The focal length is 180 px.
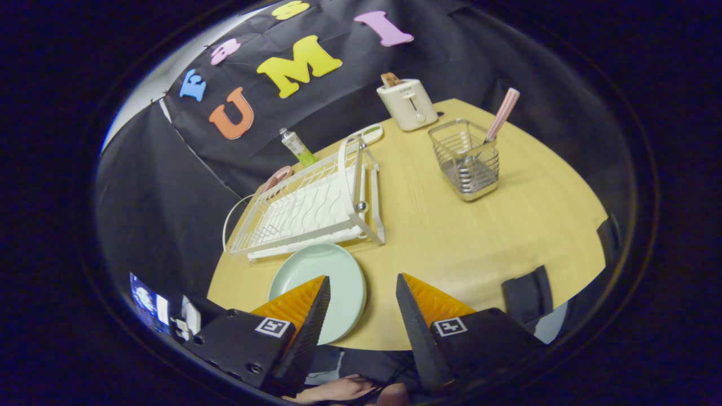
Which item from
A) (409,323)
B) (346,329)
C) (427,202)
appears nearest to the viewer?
(409,323)

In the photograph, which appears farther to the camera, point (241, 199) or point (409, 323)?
point (241, 199)

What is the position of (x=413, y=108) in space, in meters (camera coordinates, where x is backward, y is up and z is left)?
(-0.419, 0.315, -0.130)

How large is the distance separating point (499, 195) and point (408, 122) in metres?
0.372

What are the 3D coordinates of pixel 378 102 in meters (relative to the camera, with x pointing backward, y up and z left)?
(-0.660, 0.521, -0.051)

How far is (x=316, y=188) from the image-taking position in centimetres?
49.7

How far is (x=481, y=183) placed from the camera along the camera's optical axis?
0.222m

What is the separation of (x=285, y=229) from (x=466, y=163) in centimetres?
41.5

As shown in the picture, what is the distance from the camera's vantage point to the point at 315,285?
4.73 inches

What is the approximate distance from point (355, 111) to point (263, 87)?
49.5 centimetres

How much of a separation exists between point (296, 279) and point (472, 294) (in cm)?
28.9

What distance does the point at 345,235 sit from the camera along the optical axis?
0.896ft

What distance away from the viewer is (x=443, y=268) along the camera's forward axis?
0.192m

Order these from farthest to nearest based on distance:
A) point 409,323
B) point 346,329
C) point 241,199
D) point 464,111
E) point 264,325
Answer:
1. point 241,199
2. point 464,111
3. point 346,329
4. point 409,323
5. point 264,325

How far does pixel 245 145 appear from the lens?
78.5 cm

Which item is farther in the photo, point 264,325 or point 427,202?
point 427,202

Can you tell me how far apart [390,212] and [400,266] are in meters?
0.115

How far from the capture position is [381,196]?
34.9cm

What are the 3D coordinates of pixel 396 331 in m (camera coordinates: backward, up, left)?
(-0.160, -0.165, -0.035)

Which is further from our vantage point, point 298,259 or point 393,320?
point 298,259

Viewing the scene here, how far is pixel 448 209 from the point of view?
9.85 inches

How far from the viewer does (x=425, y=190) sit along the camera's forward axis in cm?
30.3

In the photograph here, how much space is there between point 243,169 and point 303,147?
22.70 inches
